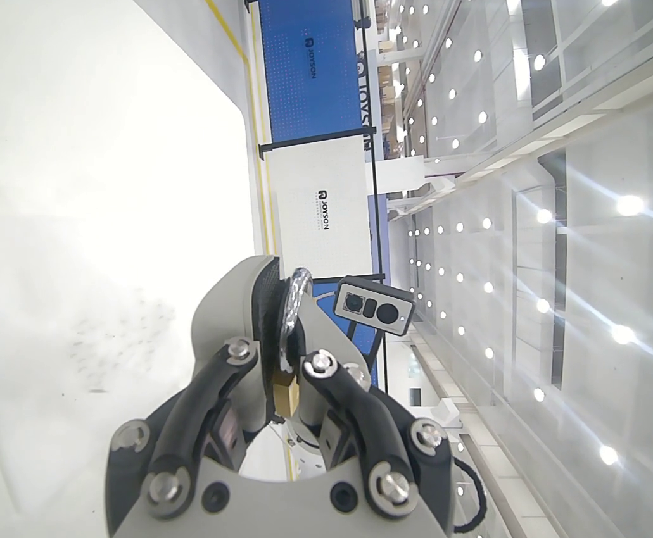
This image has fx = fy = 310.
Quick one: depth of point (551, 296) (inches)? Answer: 209.6 inches.
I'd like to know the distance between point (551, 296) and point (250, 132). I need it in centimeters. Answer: Best guess: 538.2 centimeters.
